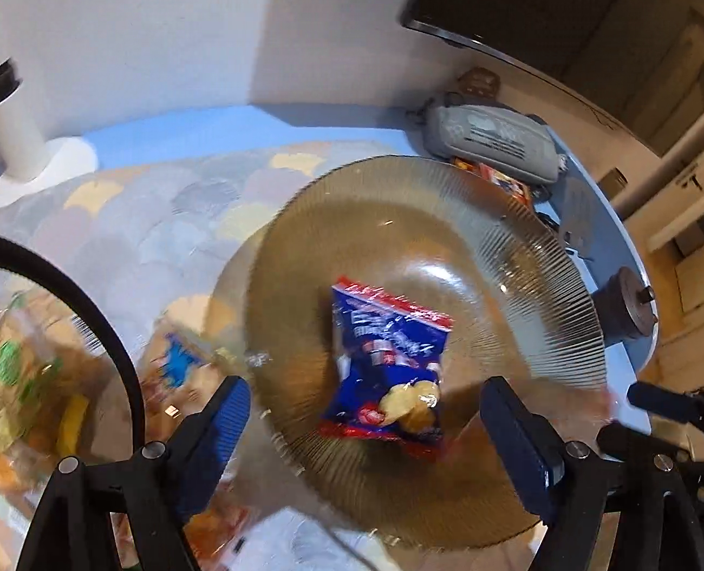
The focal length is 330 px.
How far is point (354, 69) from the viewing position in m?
0.351

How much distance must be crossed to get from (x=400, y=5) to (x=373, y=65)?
90 millimetres

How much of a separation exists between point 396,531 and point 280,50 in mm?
425

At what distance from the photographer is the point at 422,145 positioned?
40.0cm

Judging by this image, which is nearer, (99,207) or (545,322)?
(99,207)

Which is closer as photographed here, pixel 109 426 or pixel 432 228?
pixel 109 426

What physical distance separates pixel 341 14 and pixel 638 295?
429mm

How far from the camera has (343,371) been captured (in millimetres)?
188

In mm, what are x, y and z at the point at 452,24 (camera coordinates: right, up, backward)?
(86, 228, -215)

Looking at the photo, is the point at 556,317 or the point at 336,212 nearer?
the point at 336,212

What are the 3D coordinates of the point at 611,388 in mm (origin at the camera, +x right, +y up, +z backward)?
(330, -131, -316)

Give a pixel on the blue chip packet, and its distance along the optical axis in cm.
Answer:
(388,369), 18.7 cm

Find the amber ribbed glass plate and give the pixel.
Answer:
(548,287)

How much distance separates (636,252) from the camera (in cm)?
34.2

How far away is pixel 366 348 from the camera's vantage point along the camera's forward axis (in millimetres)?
193

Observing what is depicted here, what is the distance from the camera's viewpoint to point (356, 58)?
1.100 ft

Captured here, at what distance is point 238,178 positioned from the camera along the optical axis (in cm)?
27.2

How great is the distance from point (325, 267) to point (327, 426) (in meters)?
0.107

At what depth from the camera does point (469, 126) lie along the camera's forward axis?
13.86 inches
